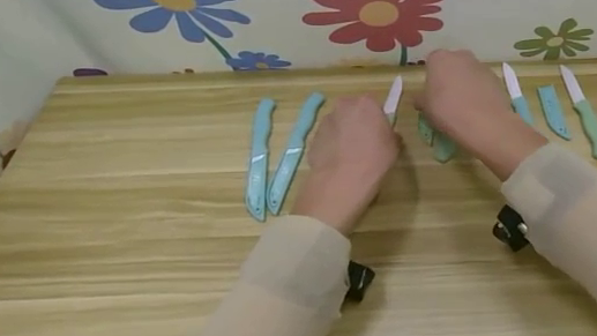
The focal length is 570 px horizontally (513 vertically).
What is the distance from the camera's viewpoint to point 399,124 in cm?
61.9

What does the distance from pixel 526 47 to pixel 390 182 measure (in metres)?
0.24

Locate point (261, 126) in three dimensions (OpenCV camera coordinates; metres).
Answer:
(-0.040, -0.052, 0.663)

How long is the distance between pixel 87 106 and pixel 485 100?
1.621 feet

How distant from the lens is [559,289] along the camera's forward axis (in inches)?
18.78

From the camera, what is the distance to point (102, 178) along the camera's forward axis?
0.67 meters

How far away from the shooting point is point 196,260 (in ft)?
1.94

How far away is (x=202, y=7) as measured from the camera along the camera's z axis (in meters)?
0.61

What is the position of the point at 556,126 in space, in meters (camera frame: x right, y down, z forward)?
(0.275, -0.046, 0.573)

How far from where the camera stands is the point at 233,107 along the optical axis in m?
0.69

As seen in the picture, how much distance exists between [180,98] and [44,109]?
16.3 centimetres

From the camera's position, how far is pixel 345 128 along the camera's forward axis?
20.21 inches

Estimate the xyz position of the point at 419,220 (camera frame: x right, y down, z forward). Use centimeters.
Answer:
(11.7, 5.8, 55.9)

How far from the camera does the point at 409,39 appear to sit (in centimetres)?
62.2

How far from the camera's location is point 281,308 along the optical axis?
0.42m
